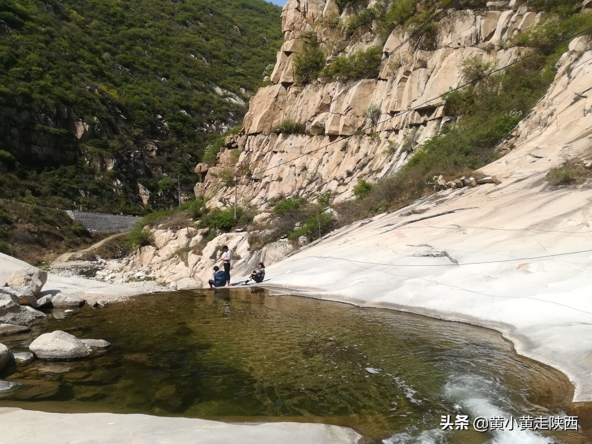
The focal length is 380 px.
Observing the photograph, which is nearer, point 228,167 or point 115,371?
point 115,371

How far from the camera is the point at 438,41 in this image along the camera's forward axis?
2369 cm

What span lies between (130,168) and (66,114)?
10.3 metres

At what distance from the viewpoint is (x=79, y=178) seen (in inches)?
1930

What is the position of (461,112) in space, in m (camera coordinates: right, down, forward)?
(8.83, -5.83, 20.45)

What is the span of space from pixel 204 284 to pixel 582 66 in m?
18.2

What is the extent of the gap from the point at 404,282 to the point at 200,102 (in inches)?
2646

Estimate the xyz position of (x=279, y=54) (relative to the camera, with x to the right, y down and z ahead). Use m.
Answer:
(-1.64, -16.41, 37.62)

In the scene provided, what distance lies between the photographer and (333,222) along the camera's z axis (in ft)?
64.5

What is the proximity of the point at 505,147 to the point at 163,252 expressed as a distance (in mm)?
22733

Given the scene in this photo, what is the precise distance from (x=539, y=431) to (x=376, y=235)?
9.71 metres

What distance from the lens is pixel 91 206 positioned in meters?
47.9

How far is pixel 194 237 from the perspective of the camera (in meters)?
27.0

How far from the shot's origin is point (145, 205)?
2140 inches

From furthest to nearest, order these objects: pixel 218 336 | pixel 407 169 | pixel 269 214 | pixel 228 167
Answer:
pixel 228 167
pixel 269 214
pixel 407 169
pixel 218 336

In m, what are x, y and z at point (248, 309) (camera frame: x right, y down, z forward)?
(-1.21, 2.24, 9.76)

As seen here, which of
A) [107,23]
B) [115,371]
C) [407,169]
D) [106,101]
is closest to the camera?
[115,371]

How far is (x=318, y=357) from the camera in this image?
6023mm

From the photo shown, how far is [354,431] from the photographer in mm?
3854

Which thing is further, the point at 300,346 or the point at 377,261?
the point at 377,261

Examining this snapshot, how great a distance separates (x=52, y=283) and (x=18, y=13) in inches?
2558

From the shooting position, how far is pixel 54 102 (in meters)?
48.9
